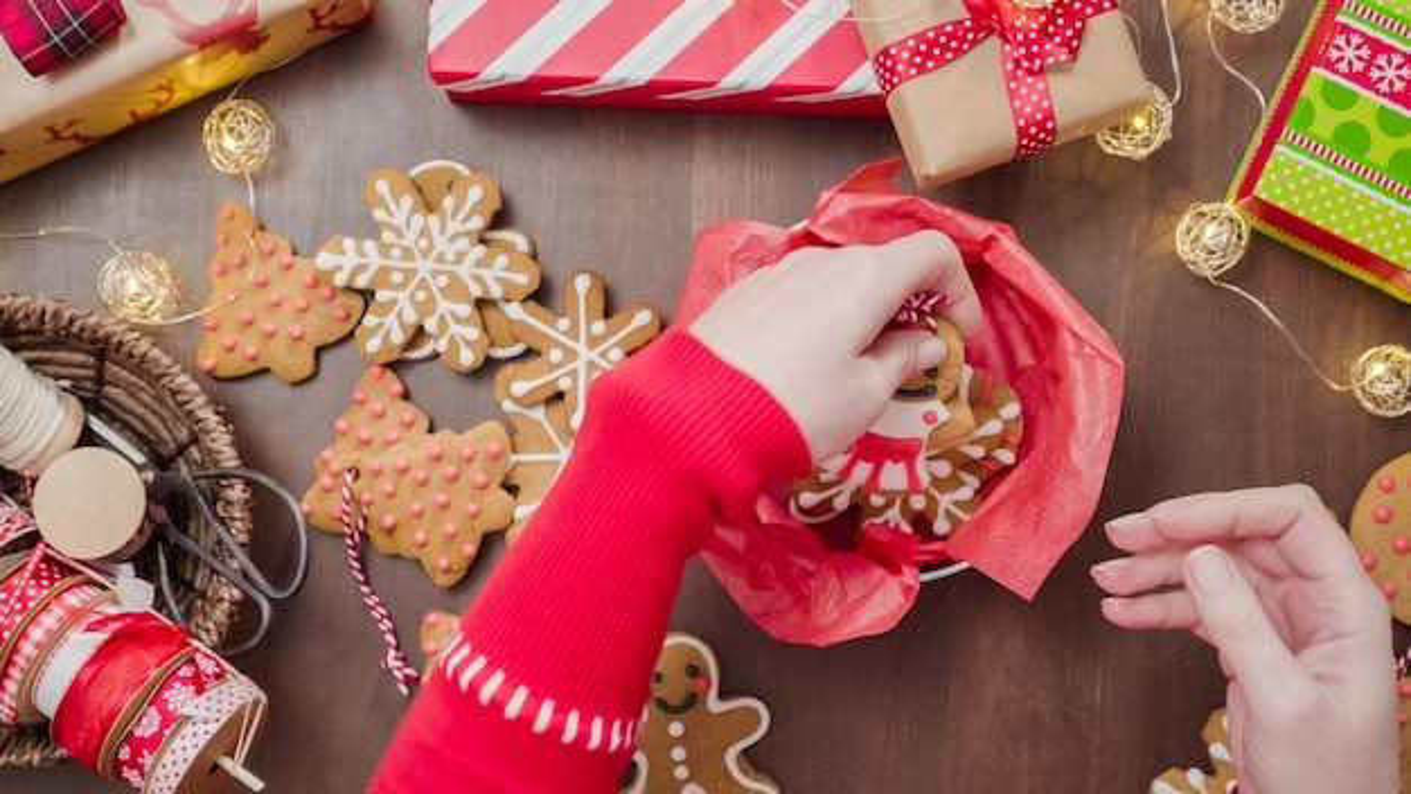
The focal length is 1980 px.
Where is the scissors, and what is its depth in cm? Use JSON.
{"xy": [213, 522], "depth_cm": 94.1}
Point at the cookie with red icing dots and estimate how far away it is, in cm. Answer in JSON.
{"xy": [269, 305], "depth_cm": 99.7}
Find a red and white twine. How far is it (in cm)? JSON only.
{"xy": [366, 587], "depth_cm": 97.9}
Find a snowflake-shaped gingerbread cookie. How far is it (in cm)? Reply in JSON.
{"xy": [431, 265], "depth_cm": 99.0}
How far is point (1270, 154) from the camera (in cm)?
96.4
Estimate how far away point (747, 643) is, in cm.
97.9
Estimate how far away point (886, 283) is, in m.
0.835
